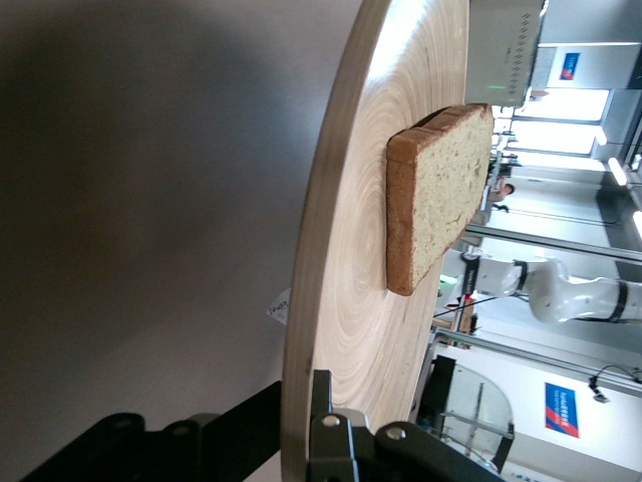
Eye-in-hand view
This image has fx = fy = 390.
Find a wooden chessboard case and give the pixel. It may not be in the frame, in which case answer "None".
None
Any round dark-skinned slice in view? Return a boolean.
false
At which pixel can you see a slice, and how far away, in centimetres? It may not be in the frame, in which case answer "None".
[433, 196], 20.2 centimetres
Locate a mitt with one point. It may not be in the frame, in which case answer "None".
None
